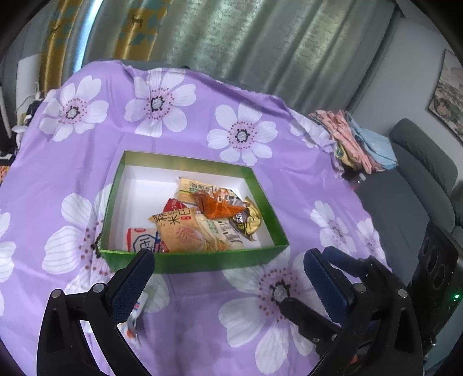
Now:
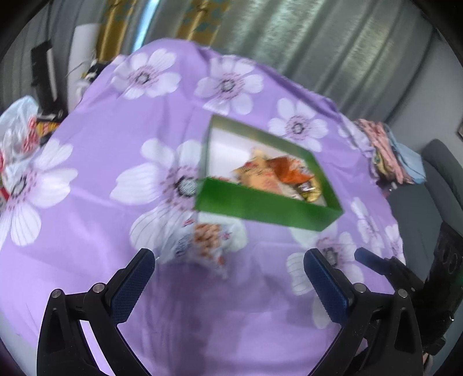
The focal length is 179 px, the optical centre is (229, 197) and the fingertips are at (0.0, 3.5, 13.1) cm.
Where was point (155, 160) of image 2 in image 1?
[74, 220]
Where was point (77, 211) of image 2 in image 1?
[22, 285]
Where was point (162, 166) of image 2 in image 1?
[80, 226]
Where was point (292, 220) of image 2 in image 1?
[225, 262]
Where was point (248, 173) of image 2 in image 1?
[161, 223]
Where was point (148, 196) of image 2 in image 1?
[70, 263]
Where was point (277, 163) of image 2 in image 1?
[199, 199]
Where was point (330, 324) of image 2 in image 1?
[282, 366]
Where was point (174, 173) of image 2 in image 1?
[91, 232]
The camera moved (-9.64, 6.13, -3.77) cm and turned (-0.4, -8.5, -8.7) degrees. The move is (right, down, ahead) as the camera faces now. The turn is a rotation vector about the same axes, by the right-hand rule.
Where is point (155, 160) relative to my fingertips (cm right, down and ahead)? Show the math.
Match in image 1: (74, 220)
Lens distortion: too large to triangulate
Estimated depth ≈ 27.5 cm
Right of the camera ≈ -12.3 cm
Down from the camera ≈ -6.2 cm
Offset = (right, down, depth) - fingertips = (-12.3, -6.2, 27.5) - (0.0, 3.5, 13.1) = (-12.3, -9.7, 14.4) cm
If I closed now, would that point be between the fingertips? no
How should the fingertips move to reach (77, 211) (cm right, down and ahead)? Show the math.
Match in image 1: (22, 285)
Lens distortion: too large to triangulate
Estimated depth ≈ 17.1 cm
Right of the camera ≈ -20.0 cm
Down from the camera ≈ 1.8 cm
Offset = (right, down, depth) - fingertips = (-20.0, 1.8, 17.1) - (0.0, 3.5, 13.1) = (-20.0, -1.7, 4.0) cm
If I closed now, would that point be between the fingertips? no
